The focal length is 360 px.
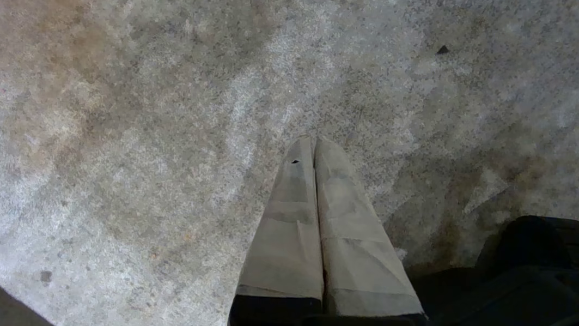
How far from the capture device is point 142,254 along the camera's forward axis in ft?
1.75

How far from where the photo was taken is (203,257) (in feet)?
1.74

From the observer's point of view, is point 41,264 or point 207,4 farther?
point 41,264

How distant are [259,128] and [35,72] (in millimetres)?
315

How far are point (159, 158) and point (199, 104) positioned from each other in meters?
0.10

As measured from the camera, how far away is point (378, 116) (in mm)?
470

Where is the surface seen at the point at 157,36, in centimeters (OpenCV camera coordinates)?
(-17.2, -16.4, 45.1)

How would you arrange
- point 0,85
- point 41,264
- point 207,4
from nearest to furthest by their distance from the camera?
point 207,4 < point 0,85 < point 41,264

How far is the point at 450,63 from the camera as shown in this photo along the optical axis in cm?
45.1

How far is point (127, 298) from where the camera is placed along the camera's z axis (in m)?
0.55

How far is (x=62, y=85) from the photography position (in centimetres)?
47.0

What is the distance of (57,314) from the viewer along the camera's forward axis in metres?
0.56

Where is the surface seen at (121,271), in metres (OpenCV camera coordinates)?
(-0.265, 0.171, 0.540)

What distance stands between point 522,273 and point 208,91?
0.40 m

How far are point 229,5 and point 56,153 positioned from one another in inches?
12.75

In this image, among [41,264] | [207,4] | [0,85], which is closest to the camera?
[207,4]

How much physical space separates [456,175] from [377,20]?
23.3 cm

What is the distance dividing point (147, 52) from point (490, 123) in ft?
1.51

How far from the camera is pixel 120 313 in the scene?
560 millimetres

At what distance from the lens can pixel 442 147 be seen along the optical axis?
0.48m

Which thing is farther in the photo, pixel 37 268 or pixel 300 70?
pixel 37 268

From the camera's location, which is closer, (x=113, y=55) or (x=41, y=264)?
(x=113, y=55)

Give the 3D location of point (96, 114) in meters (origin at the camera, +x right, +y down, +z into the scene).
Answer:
(-0.269, -0.068, 0.478)
